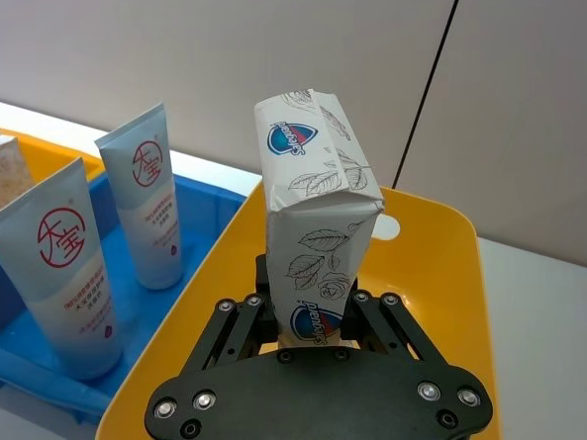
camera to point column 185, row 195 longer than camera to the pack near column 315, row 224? yes
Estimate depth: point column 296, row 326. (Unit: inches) approx. 6.0 inches
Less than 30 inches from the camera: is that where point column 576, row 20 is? yes
